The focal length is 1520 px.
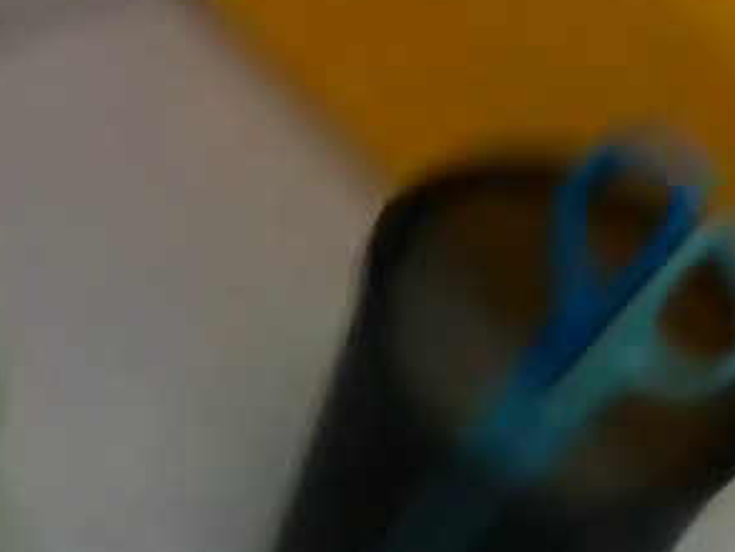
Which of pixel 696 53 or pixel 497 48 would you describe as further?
pixel 497 48

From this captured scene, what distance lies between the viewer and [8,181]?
0.408m

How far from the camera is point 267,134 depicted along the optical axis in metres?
0.441

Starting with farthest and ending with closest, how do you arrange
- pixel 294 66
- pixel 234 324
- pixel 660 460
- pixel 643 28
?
pixel 294 66
pixel 234 324
pixel 643 28
pixel 660 460

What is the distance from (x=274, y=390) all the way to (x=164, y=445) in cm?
3.3

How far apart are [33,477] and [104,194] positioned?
0.294 feet

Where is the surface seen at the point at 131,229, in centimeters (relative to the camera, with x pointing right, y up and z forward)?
(-6.1, 1.2, 40.8)

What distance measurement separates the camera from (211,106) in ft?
1.452

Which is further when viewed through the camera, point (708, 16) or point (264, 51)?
point (264, 51)

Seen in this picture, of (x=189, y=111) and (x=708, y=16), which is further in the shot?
(x=189, y=111)

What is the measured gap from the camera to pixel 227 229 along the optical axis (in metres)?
0.415

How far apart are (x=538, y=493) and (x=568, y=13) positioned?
134mm

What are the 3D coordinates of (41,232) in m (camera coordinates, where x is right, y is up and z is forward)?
(-0.082, 0.011, 0.400)

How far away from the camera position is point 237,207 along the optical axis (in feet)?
1.382

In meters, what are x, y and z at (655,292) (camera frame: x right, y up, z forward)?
(0.056, -0.003, 0.296)

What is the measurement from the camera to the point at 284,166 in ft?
1.427

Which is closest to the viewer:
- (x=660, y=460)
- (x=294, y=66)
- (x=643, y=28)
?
(x=660, y=460)

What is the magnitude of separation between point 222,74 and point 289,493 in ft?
0.463

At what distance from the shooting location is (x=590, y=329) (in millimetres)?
305

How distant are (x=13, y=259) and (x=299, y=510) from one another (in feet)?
0.378

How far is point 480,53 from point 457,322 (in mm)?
89

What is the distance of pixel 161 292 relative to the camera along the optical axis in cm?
39.7

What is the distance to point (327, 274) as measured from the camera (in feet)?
1.357
